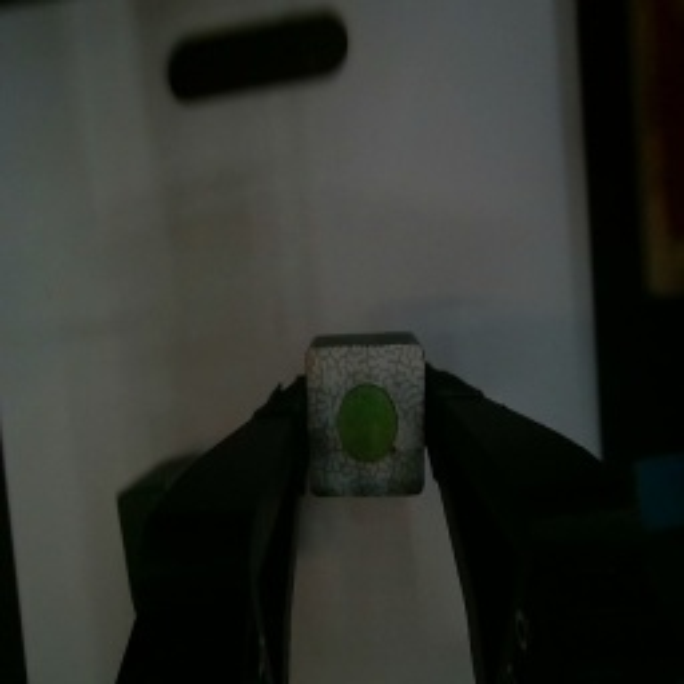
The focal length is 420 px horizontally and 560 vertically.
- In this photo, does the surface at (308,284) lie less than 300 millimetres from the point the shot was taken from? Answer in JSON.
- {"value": true}
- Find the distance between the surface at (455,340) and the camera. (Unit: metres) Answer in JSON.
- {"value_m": 0.180}
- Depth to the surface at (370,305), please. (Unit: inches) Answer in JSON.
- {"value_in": 7.1}
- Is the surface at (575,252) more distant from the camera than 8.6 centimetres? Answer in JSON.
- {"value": true}
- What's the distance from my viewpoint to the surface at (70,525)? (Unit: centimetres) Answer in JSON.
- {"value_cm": 18.9}
